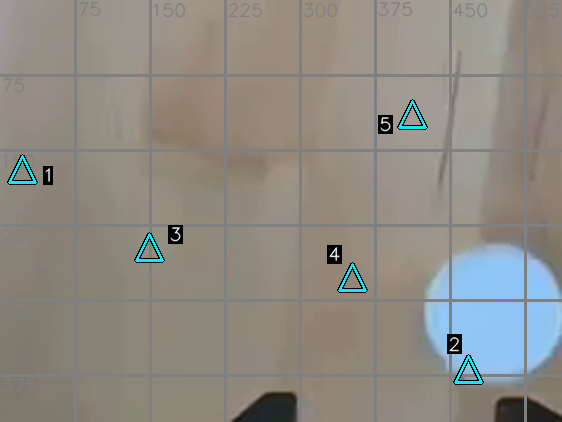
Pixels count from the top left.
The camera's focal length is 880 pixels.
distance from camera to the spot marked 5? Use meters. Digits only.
0.223

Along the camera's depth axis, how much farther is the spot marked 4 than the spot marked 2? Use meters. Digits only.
0.056

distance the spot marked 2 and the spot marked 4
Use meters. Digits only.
0.061

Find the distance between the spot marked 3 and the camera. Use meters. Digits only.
0.229

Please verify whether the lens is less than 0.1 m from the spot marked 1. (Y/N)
N

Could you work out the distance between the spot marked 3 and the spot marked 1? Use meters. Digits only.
0.039

